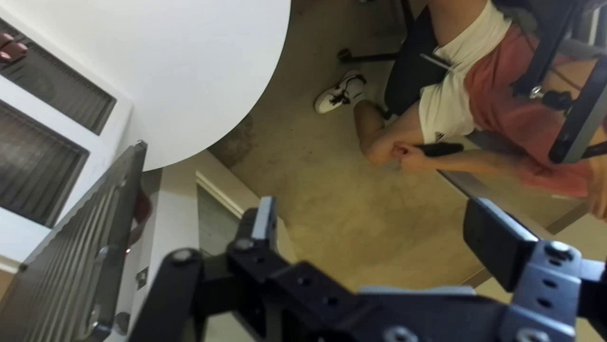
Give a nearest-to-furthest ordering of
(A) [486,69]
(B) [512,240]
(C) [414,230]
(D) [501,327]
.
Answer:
(D) [501,327] → (B) [512,240] → (A) [486,69] → (C) [414,230]

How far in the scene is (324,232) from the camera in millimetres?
2166

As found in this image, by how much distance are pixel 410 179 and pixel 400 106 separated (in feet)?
2.967

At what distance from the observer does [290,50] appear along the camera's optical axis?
5.228 feet

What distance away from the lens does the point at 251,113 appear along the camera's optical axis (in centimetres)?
168.4

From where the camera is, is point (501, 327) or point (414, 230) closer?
point (501, 327)

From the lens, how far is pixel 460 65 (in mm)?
1096

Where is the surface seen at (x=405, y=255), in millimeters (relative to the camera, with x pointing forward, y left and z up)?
(2443, -709, -589)

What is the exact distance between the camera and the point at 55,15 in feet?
2.395

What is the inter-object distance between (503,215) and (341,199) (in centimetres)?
195.2

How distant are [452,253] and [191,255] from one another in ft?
9.096

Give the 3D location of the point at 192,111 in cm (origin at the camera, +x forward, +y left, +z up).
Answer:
(89.3, 28.7, 15.5)

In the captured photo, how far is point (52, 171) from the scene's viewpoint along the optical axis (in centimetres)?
49.7

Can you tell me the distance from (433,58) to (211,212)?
1.045 m

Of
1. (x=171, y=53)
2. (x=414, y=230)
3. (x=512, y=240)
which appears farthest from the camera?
(x=414, y=230)

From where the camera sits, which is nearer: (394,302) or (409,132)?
(394,302)

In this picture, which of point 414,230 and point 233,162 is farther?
point 414,230

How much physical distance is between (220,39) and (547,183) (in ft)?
3.188

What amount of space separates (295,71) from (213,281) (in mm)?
1622

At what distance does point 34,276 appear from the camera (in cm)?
33.6

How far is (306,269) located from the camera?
0.096 metres

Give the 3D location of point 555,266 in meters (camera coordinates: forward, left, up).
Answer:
(0.108, -0.078, -0.029)

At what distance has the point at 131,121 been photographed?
0.868 m
